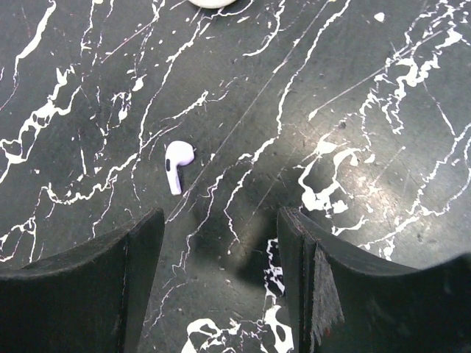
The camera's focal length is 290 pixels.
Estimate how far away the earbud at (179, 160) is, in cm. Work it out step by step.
Real size ≈ 3.3 cm
Endpoints: (176, 194), (181, 141)
Apparent size = √((181 - 176)² + (194 - 141)²) = 53 px
Depth = focal length · real size / apparent size = 290 · 3.3 / 53 = 18.1 cm
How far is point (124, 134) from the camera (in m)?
0.192
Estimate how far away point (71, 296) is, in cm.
6.1
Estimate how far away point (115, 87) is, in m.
0.193
